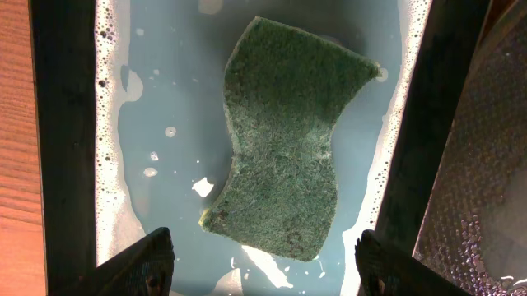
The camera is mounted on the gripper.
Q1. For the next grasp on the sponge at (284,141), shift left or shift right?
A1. To reach the sponge at (284,141), the hand has to go right.

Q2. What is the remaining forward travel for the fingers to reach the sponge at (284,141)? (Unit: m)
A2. The sponge at (284,141) lies ahead of the gripper tips, along the gripper axis, by 0.053 m.

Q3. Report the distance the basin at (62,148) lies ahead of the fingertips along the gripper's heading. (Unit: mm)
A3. The along-axis distance from the fingertips to the basin at (62,148) works out to 44 mm.

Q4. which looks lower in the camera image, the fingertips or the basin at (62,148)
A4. The fingertips are lower in the camera image.

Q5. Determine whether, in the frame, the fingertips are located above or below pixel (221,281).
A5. In the frame, the fingertips are above pixel (221,281).

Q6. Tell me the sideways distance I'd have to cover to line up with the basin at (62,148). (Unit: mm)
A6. Taken left-right from the claw, the basin at (62,148) is located 97 mm to the left.

